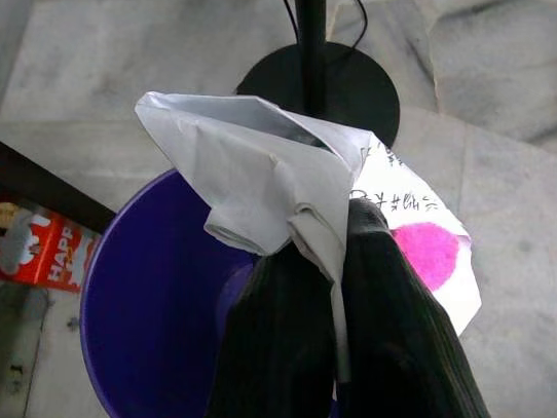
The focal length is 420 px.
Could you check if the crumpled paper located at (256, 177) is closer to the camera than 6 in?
yep
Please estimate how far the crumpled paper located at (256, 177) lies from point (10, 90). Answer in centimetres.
Somewhere around 94.3 cm.
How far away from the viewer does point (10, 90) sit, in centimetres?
The depth is 82.7 cm.
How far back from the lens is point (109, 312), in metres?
It's 0.374 m away.
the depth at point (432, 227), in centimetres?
Estimated at 11.1 cm.
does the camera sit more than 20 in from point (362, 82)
yep
